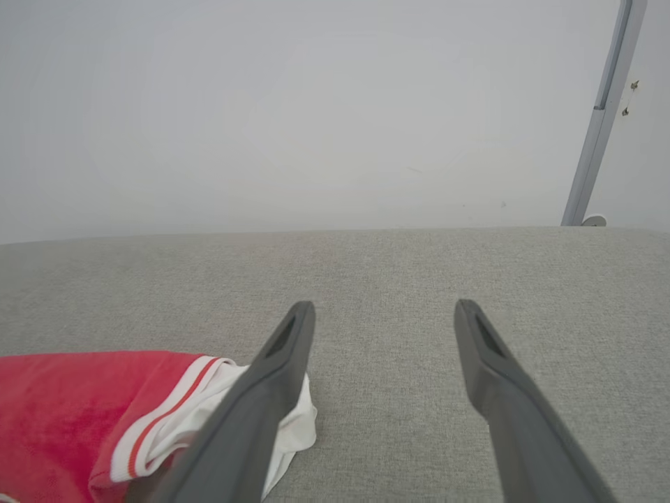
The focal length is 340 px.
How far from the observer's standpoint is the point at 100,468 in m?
0.174

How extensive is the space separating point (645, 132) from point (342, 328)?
1.976ft

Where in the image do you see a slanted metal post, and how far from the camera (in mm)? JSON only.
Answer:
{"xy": [601, 112], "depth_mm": 491}

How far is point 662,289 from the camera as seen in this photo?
11.35 inches

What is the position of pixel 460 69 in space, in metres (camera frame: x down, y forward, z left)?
(-0.251, 0.457, -0.173)

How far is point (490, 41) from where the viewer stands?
17.02 inches

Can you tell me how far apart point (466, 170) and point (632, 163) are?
30.1 centimetres

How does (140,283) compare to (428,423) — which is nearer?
(428,423)

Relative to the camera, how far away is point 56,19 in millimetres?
492

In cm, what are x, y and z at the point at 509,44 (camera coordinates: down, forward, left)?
(-27.5, 43.0, -23.1)

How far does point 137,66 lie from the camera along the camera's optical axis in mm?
516

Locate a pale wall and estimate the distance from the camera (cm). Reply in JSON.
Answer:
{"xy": [280, 105], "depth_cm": 52.1}

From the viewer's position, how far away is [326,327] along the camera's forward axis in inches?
11.64

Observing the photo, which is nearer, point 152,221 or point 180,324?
point 180,324

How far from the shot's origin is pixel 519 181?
0.535 m

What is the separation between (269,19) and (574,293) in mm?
485

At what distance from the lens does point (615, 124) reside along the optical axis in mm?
502

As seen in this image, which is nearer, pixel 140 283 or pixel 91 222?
pixel 140 283

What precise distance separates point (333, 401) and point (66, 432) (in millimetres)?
151
